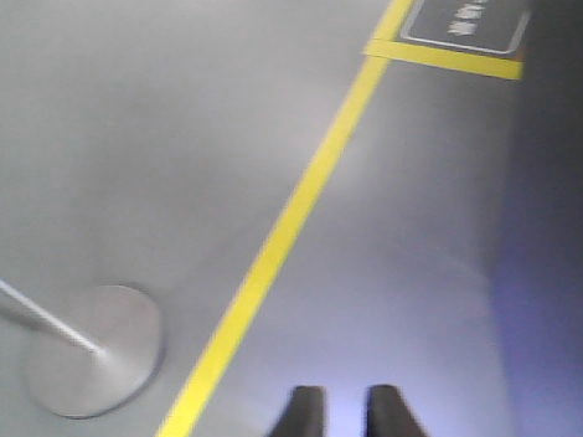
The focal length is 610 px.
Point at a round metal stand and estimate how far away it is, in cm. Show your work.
Position in the image: (78, 382)
Edge pixels: (42, 403), (152, 303)
Size in the image = √((152 - 42)² + (403 - 303)²) = 149 px
Real size ≈ 28.6 cm
Distance from the camera = focal length · real size / size in the image = 610 · 28.6 / 149 = 117.1 cm
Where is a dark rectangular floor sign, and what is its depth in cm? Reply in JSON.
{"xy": [473, 24], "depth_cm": 149.5}
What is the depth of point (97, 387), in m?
1.21
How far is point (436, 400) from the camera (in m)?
1.06
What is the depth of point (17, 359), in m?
1.31
